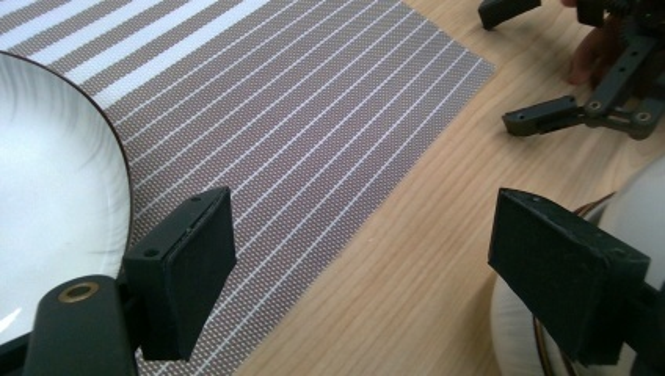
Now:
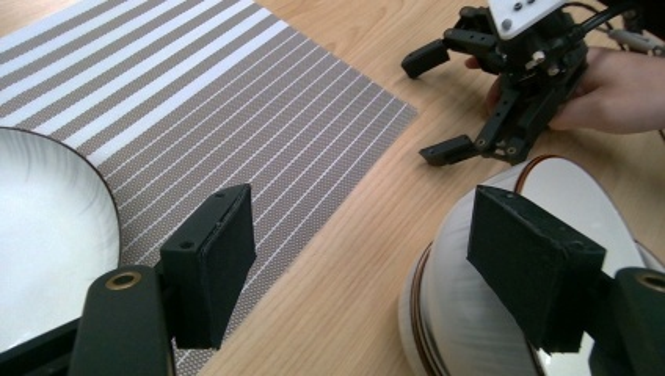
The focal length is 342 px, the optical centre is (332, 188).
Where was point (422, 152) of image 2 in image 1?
[507, 117]
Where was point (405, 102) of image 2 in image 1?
[480, 56]
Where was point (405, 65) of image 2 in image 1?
[483, 10]
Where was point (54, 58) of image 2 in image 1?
out of view
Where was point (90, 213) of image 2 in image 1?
[93, 168]
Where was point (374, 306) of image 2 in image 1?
[446, 305]
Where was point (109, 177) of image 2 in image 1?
[117, 125]
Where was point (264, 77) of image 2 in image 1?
[310, 15]
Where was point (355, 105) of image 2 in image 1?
[420, 56]
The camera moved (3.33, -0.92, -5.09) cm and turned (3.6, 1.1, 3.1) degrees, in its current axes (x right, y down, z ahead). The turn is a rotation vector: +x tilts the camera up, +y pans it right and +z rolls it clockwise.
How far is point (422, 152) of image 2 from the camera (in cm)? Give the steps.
Match in image 1: (507, 117)
Lens distortion: small
Without the rotation = (507, 117) rotated by (-3.6, -1.1, -3.1) degrees = (493, 131)
Shift in x = 493 - 422 = 71 px
Pixels from centre = 493 - 332 = 161 px
Depth = (focal length × move right - pixels from centre × move ahead) / shift = (342 × 3.33 - 161 × (-5.09)) / 71 = (1138.86 - (-819.49)) / 71 = 1958.35 / 71 = 27.6 cm
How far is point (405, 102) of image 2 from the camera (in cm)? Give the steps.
Match in image 1: (480, 56)
Lens distortion: small
Without the rotation = (480, 56) rotated by (-3.6, -1.1, -3.1) degrees = (463, 74)
Shift in x = 463 - 405 = 58 px
Pixels from centre = 463 - 332 = 131 px
Depth = (focal length × move right - pixels from centre × move ahead) / shift = (342 × 3.33 - 131 × (-5.09)) / 58 = (1138.86 - (-666.79)) / 58 = 1805.65 / 58 = 31.1 cm
